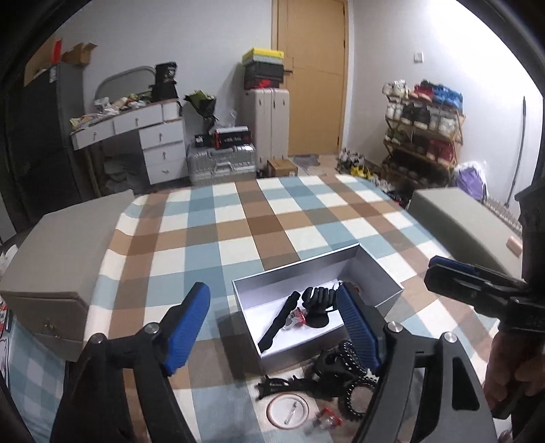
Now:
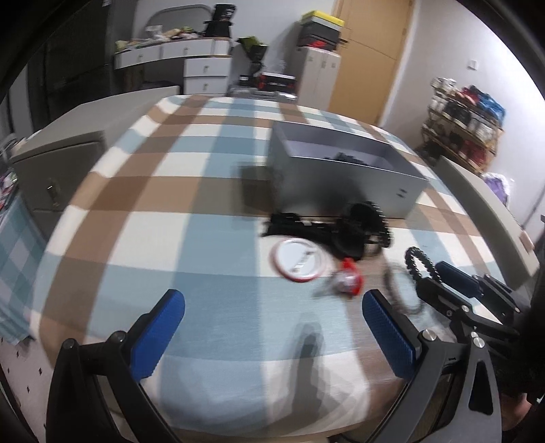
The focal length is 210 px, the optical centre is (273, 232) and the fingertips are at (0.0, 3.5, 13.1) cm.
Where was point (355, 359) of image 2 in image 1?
out of view
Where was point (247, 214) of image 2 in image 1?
[238, 380]
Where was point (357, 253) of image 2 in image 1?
[337, 392]
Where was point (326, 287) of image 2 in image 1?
[313, 427]
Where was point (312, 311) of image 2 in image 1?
out of view
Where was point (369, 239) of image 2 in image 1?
[345, 384]
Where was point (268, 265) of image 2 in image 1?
[266, 422]
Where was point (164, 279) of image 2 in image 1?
out of view
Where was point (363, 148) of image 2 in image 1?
[330, 261]
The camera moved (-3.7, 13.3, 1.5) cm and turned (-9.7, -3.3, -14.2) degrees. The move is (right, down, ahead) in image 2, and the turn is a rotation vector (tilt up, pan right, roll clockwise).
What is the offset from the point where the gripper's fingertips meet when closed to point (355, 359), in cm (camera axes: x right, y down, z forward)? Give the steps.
Same point in image 1: out of view, so can't triangulate
Estimated depth ≈ 11.8 cm
Right of the camera ≈ 5.7 cm
Down from the camera ≈ 8.8 cm
From the fingertips = (right, down, depth) − fingertips = (5.7, 8.8, 11.8) − (0.0, 3.5, 13.1) = (5.7, 5.3, -1.3) cm
If I closed now, would that point be between the fingertips? no
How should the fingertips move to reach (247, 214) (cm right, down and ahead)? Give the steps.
Same point in image 1: (238, 380)
Lens distortion: too large to triangulate
Estimated depth ≈ 19.7 cm
Right of the camera = (x − centre x) × depth ÷ focal length = (247 − 273) × 19.7 ÷ 210 = -2.4 cm
Down from the camera = (y − centre y) × depth ÷ focal length = (214 − 232) × 19.7 ÷ 210 = -1.7 cm
From the fingertips = (right, down, depth) − fingertips = (-2.4, -1.7, 19.7) − (0.0, 3.5, 13.1) = (-2.4, -5.2, 6.6) cm
If I closed now, would that point be between the fingertips? no
